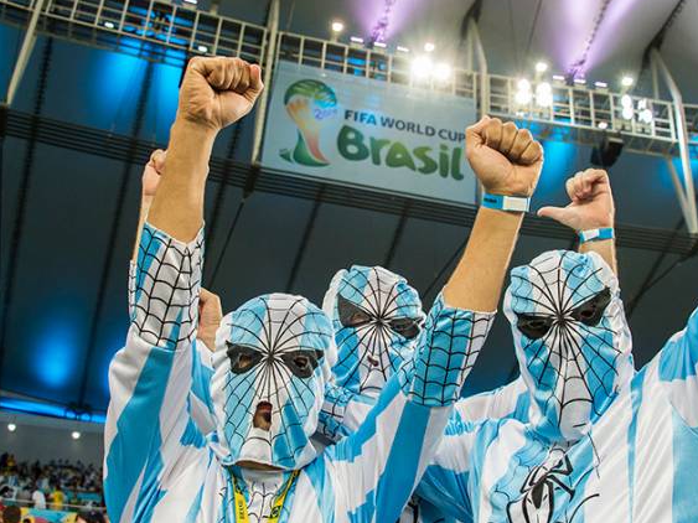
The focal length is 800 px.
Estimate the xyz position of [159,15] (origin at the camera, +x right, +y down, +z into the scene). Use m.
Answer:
(-3.51, -4.57, 14.96)

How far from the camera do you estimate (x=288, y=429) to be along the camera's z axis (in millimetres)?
2206

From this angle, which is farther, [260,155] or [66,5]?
[66,5]

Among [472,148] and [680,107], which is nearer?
[472,148]

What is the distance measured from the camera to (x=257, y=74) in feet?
6.83

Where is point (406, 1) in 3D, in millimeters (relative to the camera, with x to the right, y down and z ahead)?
(1244, -5650, 17370)

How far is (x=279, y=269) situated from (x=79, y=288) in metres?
4.56

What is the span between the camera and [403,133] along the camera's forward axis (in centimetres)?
1400

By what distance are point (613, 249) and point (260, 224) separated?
14918 millimetres

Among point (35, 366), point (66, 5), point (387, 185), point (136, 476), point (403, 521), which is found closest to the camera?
point (136, 476)

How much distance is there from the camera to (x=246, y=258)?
18083 mm

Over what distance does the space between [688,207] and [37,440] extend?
17.5 m

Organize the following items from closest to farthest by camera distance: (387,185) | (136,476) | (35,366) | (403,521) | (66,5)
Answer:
1. (136,476)
2. (403,521)
3. (387,185)
4. (66,5)
5. (35,366)

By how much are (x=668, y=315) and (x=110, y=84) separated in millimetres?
13803

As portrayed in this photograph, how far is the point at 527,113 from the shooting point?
15604mm

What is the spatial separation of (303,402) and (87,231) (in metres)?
16.4

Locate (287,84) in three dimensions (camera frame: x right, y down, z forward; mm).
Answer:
(-1068, -3056, 13888)

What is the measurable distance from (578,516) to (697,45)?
18457 millimetres

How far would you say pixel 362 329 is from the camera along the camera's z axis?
3.16 meters

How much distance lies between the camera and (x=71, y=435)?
22173 millimetres

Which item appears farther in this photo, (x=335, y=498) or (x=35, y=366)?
(x=35, y=366)

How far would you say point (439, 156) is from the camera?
1393cm

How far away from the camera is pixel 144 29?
46.1 feet
